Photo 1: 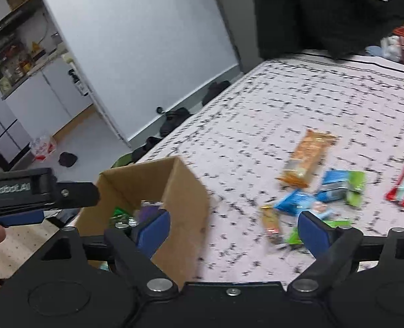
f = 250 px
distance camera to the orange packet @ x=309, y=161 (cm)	30.4
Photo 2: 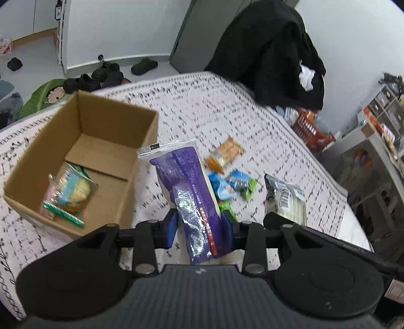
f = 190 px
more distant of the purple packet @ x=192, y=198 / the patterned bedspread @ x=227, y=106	patterned bedspread
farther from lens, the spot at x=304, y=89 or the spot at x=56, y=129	spot at x=304, y=89
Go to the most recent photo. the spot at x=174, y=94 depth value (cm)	46.9
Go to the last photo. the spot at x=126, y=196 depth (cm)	18.0
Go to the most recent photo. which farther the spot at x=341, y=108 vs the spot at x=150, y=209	spot at x=341, y=108
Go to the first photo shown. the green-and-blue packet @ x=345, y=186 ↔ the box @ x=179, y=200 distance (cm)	19.4
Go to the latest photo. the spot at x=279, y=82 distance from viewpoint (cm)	56.9
